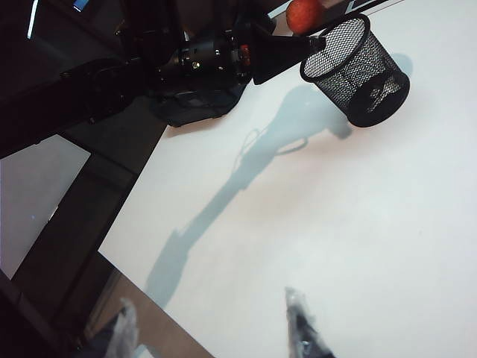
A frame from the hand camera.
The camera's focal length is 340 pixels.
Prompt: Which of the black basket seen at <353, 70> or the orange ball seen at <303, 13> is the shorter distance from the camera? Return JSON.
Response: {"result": "black basket"}

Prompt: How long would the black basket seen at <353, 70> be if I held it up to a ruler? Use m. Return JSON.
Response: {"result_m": 0.128}

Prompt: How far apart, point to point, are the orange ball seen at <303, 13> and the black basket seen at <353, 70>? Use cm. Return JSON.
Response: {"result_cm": 34.9}

